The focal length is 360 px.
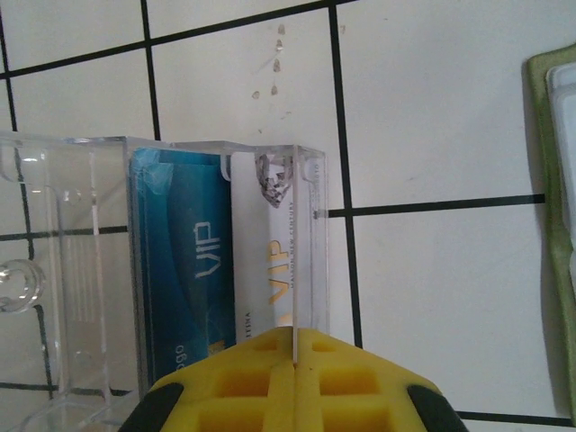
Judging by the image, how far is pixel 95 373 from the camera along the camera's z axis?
218 mm

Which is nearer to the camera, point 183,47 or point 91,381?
point 183,47

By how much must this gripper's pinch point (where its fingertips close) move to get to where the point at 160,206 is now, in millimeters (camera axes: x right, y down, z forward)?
(-43, -38, 25)

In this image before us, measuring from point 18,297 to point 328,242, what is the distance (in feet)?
0.68

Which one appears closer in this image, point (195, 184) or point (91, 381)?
point (195, 184)

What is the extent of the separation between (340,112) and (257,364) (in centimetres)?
13.0

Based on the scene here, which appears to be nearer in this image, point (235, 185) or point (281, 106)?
point (235, 185)

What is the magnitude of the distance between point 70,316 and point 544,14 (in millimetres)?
290

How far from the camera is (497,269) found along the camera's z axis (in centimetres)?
15.8

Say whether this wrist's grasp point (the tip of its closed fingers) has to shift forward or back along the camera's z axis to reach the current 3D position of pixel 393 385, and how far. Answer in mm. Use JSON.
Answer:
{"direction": "back", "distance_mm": 30}

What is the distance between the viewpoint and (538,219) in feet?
0.50

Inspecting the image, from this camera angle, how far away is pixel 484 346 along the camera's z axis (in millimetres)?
162

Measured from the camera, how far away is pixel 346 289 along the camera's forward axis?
0.575ft

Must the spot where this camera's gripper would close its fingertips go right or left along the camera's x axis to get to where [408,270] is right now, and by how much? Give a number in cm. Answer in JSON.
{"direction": "right", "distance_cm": 5.6}

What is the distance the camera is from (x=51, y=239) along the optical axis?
218 millimetres

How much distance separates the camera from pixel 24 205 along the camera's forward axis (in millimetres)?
221

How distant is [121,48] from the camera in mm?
195

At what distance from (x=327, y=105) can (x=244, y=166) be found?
60 millimetres

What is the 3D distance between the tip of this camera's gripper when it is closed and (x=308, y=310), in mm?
73

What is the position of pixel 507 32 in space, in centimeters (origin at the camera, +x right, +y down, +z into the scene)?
(9.4, -7.8, 14.9)

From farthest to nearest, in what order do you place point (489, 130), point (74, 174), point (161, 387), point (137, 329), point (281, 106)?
point (74, 174)
point (281, 106)
point (489, 130)
point (137, 329)
point (161, 387)

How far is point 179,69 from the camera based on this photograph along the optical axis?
188mm

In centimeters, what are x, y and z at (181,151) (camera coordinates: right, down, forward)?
(-3.7, -2.3, 12.4)

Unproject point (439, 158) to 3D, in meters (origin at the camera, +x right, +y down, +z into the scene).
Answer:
(0.069, -0.027, 0.160)

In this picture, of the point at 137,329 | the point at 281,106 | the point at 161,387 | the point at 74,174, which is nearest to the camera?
the point at 161,387

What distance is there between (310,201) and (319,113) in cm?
4.3

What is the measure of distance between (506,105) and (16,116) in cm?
26.9
